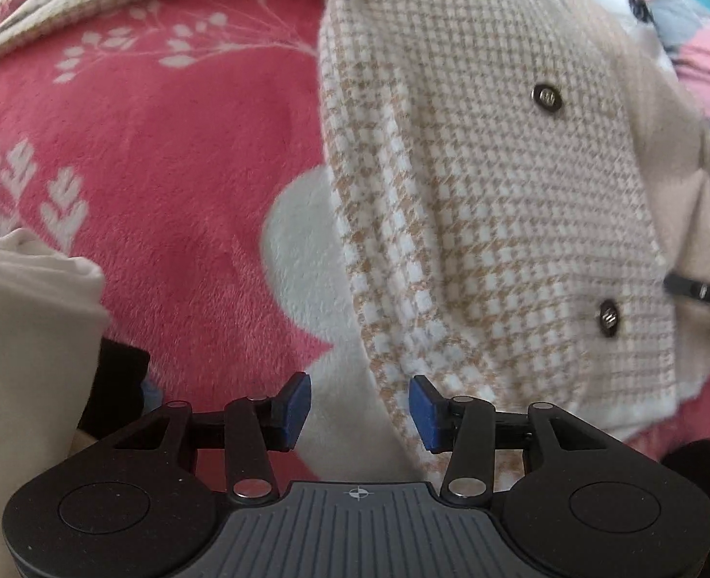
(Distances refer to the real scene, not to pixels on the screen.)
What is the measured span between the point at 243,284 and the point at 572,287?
0.18 m

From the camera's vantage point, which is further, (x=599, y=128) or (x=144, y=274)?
(x=599, y=128)

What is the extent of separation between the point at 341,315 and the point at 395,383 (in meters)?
0.04

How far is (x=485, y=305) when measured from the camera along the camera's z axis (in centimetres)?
17.3

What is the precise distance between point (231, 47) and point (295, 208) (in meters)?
0.12

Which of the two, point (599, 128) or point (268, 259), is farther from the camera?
point (599, 128)

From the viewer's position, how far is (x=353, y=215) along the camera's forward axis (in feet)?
0.52

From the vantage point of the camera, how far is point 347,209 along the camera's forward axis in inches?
6.28

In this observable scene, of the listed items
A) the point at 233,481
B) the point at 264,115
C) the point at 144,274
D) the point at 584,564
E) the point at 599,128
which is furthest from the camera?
the point at 599,128

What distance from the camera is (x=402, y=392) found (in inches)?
5.83

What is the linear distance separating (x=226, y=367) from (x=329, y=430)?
0.169 feet

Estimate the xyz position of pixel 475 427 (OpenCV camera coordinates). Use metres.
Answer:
(0.029, 0.034, 0.081)

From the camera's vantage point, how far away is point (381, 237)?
0.16 meters

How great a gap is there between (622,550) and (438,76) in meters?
0.24

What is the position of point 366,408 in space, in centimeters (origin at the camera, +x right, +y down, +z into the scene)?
(0.5, 5.3, 15.6)

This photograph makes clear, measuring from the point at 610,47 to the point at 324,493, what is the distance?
40.1 cm

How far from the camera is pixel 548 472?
0.195 ft

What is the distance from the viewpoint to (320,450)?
0.15 meters

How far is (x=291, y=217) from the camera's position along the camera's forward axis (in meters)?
0.17

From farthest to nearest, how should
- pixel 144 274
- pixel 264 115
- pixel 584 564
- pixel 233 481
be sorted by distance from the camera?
pixel 264 115 > pixel 144 274 > pixel 233 481 > pixel 584 564

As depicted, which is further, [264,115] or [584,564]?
[264,115]

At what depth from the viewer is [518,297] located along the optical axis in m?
0.18

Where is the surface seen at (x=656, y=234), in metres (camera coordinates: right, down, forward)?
(0.238, -0.045, 0.213)
